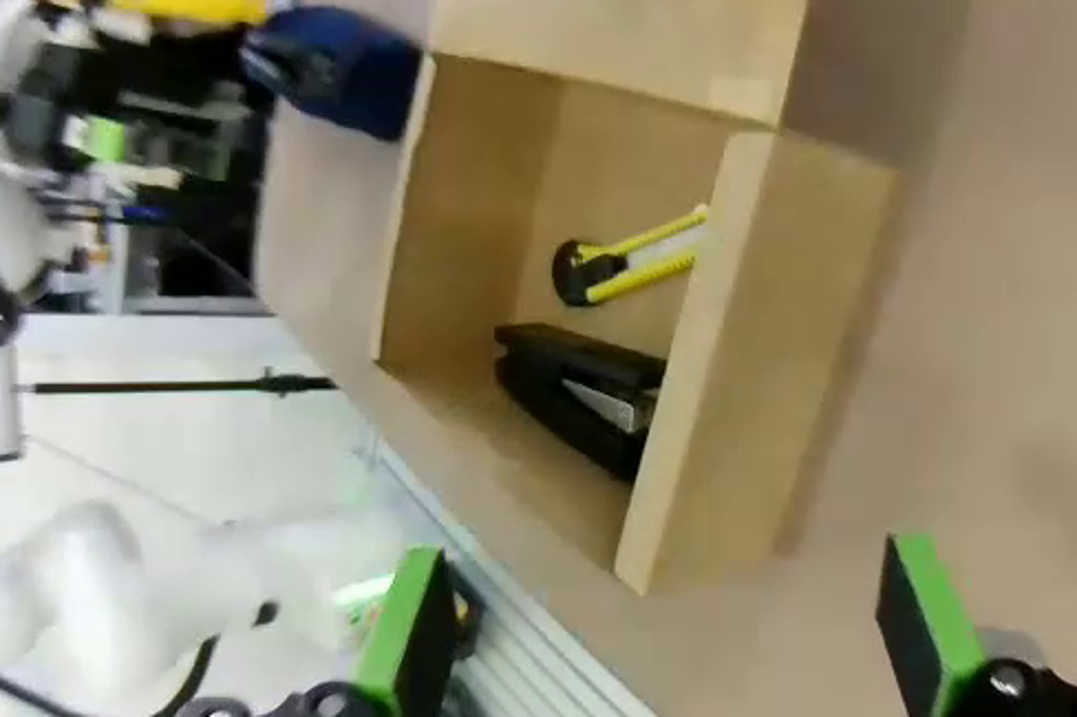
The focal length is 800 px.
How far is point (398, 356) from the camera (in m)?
0.45
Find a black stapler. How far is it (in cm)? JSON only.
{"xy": [592, 389], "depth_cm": 40.9}
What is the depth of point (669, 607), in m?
0.40
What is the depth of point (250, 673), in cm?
110.0
